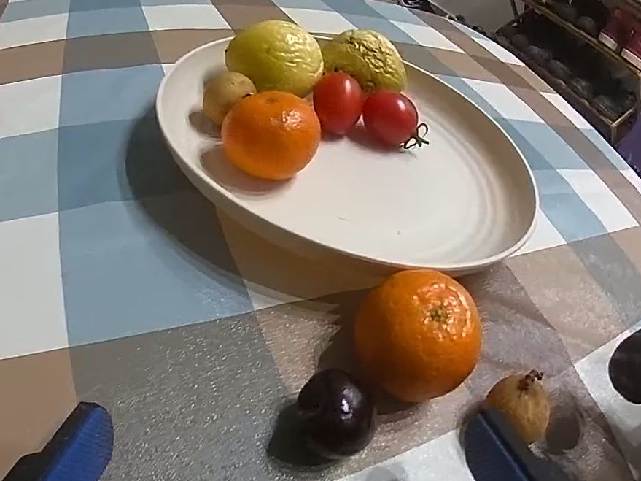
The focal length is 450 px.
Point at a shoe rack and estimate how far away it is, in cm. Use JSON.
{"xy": [606, 6], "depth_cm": 108.5}
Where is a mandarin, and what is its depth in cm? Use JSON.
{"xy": [272, 135], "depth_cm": 17.5}
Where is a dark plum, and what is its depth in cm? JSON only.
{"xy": [336, 414], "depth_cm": 11.8}
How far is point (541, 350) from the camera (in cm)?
17.5
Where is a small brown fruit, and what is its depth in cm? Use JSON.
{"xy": [522, 403], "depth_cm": 13.2}
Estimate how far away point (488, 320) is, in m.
0.18
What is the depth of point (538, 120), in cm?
34.8
